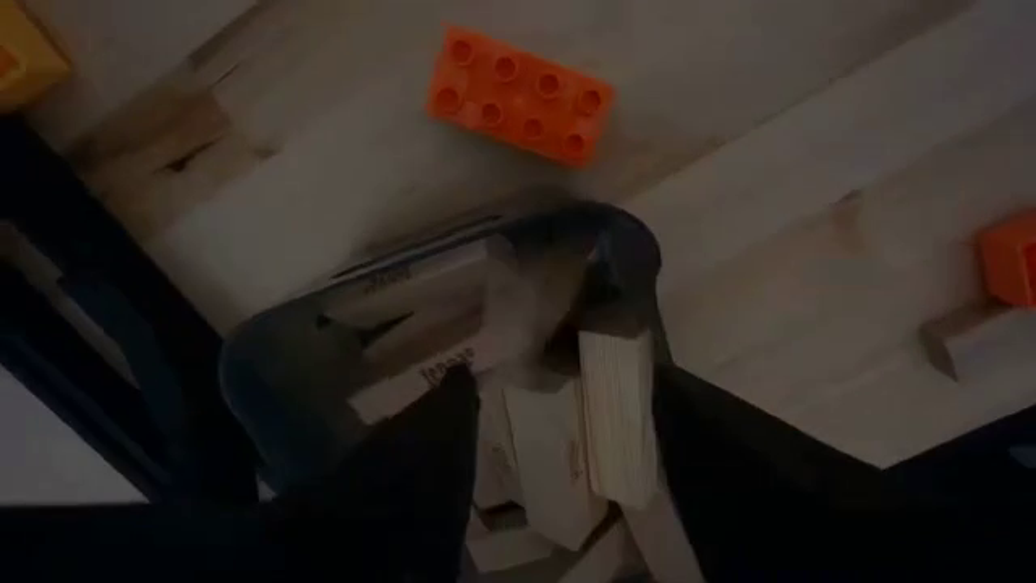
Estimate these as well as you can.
Can I get the width of the orange brick? Answer in mm.

about 31mm

How far does the orange brick extend at its longest? Answer in mm.

about 65mm

If I'm looking through this camera, how far away is the orange brick? Answer in mm.

about 189mm

